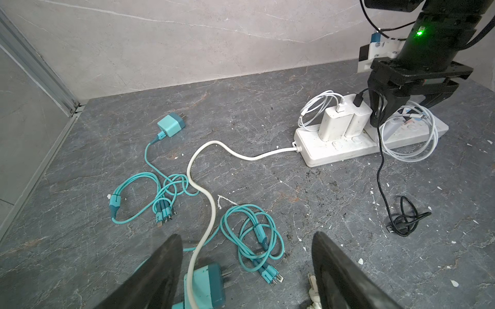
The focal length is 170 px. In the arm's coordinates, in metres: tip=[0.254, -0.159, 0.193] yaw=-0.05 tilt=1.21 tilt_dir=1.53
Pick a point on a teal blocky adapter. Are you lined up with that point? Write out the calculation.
Teal blocky adapter: pixel (206, 286)
Spot straight below the gripper: (251, 287)
Error right in the picture ≈ -0.055 m
Error up in the picture ≈ -0.002 m
Picture right, in the arm's axes = (cos(yaw), sin(yaw)) = (cos(-0.05), sin(-0.05)) = (0.999, -0.050)
Picture up, in the arm's axes = (-sin(yaw), cos(yaw)) = (0.050, 0.999)
Move = error right × picture right + error up × picture up = -0.055 × (0.999, -0.050) + (-0.002) × (0.050, 0.999) = (-0.055, 0.001) m
Goal = tip + move = (0.254, -0.159) + (-0.055, 0.001) = (0.199, -0.158) m
Length of the move = √((-0.055)² + 0.001²) = 0.055 m
Lined up (within 0.02 m)? 0.055 ≥ 0.02, so no
